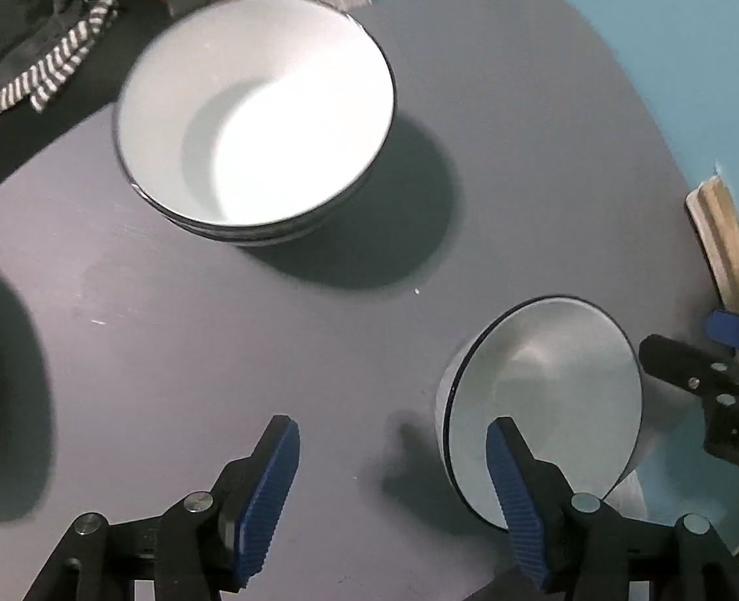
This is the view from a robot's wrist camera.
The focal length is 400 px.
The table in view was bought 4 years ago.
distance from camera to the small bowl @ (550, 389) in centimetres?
I'd say 20.7 centimetres.
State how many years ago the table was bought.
The table was bought 4 years ago.
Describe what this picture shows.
A black gripper with blue-padded fingers is over a grey table holding white dark-rimmed bowls, with a light blue surface at the upper right.
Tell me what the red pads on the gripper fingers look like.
The pads are blue, not red.
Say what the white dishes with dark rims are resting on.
The white dishes with dark rims are on a grey tabletop.
